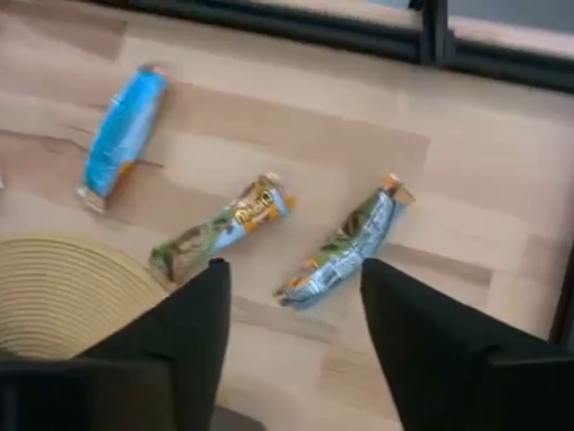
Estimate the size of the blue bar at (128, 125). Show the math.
Actual size ≈ 12.4 cm
Edges: (90, 204), (154, 72)
Size in the image = √((154 − 90)² + (204 − 72)²) = 147 px
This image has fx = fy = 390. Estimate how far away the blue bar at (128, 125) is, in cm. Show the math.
Distance from the camera = focal length × actual size ÷ size in the image = 390 × 12.4 ÷ 147 = 32.9 cm
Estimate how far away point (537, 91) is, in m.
0.29
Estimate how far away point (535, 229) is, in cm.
28.3
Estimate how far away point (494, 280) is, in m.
0.29
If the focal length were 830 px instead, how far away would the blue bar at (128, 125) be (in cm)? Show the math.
Distance from the camera = focal length × actual size ÷ size in the image = 830 × 12.4 ÷ 147 = 70.0 cm
